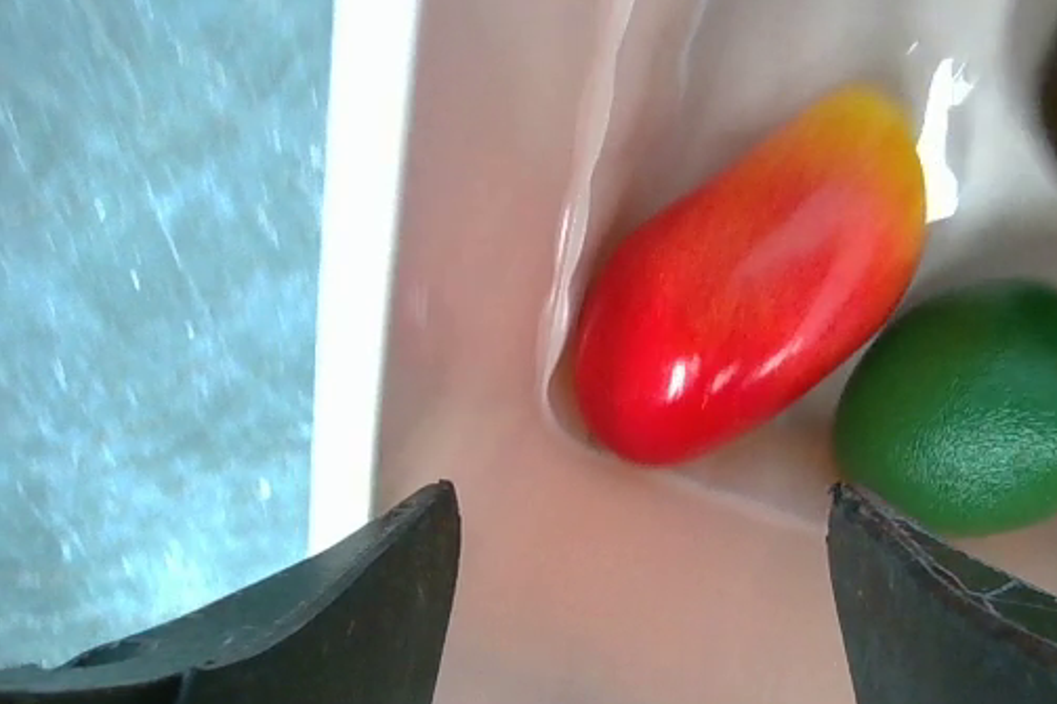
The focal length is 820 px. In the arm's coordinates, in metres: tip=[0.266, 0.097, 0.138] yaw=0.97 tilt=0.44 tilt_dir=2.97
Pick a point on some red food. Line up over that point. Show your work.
Red food: at (747, 305)
Spot straight below the gripper: (692, 346)
Gap right in the image ≈ 0.012 m
Gap up in the image ≈ 0.011 m
Image right, in the arm's axes = (cos(yaw), sin(yaw)) = (cos(0.97), sin(0.97)) = (0.565, 0.825)
Image up, in the arm's axes = (-sin(yaw), cos(yaw)) = (-0.825, 0.565)
Move = gap right × image right + gap up × image up = 0.012 × (0.565, 0.825) + 0.011 × (-0.825, 0.565) = (-0.002, 0.016) m
New position = tip + move = (0.266, 0.097) + (-0.002, 0.016) = (0.264, 0.113) m
Length of the move = √((-0.002)² + 0.016²) = 0.016 m
Already lined up (within 0.02 m)? 0.016 < 0.02, so yes
